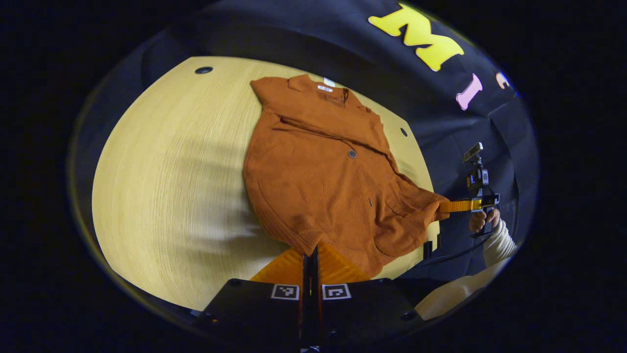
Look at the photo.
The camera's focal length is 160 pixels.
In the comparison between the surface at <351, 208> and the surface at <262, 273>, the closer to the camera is the surface at <262, 273>.
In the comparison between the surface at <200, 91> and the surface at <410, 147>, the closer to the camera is the surface at <200, 91>.
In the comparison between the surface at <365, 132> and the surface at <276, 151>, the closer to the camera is the surface at <276, 151>.
